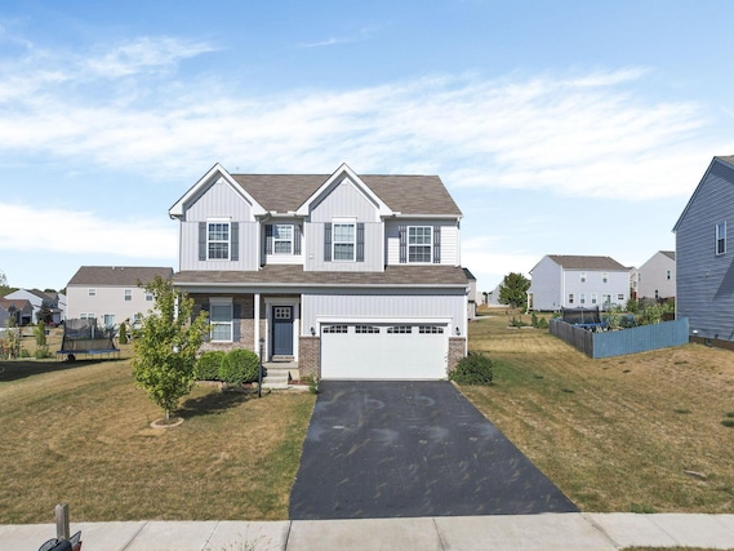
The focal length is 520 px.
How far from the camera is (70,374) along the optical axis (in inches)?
991

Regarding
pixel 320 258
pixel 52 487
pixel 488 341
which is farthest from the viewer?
pixel 488 341

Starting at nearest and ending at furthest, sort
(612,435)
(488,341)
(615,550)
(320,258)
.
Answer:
(615,550)
(612,435)
(320,258)
(488,341)

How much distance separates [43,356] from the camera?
35.4 meters

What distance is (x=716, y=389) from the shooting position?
67.1 ft

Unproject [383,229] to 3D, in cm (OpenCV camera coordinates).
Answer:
(76, -211, 2347)

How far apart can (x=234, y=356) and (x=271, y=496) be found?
10.7m

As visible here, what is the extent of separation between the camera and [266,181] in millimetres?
27336

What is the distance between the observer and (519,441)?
13.9m

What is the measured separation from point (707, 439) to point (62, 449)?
17.1m

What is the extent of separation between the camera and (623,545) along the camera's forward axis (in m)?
8.29

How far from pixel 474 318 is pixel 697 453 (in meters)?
49.4

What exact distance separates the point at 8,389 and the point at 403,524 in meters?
20.7

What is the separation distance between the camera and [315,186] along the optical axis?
26.9m

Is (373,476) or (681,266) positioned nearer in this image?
(373,476)

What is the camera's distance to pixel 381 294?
2256 centimetres

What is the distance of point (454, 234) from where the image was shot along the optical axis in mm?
23959

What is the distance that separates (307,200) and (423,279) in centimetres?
623

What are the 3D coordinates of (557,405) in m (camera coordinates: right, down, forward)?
(6.66, 4.54, 18.07)

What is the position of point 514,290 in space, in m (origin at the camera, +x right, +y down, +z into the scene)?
(19.75, 2.07, 69.59)

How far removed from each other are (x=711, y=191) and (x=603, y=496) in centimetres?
2493

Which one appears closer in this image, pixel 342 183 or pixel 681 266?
pixel 342 183

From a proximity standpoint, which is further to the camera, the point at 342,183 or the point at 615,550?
the point at 342,183
